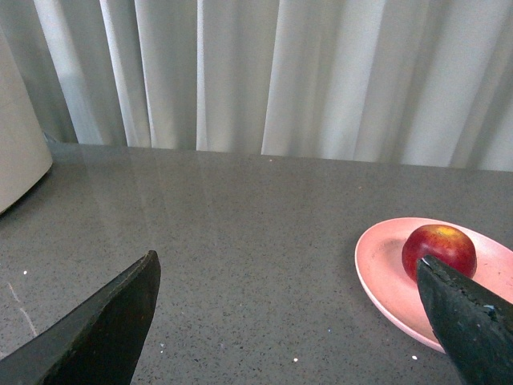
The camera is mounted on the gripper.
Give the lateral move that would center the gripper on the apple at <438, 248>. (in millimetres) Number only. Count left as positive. -204
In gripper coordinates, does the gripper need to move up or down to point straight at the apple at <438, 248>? down
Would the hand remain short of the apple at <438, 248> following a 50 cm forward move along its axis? No
